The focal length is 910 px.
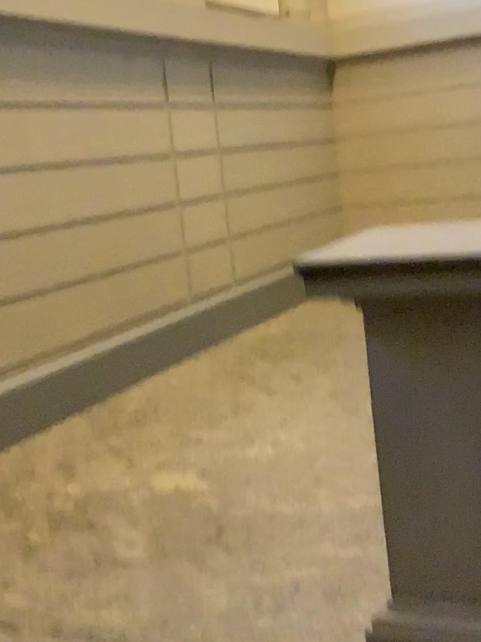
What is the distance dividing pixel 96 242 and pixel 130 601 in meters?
2.61

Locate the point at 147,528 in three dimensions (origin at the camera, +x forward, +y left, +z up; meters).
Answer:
(3.02, 0.30, -0.67)

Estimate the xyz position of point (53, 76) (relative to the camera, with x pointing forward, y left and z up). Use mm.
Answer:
(4525, 947, 1238)

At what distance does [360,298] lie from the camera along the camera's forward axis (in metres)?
1.62

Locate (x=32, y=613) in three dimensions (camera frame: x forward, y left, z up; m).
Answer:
(2.54, 0.57, -0.79)

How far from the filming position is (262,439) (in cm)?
381

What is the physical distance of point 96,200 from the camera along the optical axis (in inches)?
190

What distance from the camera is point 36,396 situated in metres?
4.33

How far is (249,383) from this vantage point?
4.78 meters

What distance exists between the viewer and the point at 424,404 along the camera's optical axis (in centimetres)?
167

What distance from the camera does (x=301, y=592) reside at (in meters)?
2.47

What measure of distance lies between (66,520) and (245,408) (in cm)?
130

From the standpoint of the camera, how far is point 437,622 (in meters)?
1.73

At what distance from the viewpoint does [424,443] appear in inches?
66.2
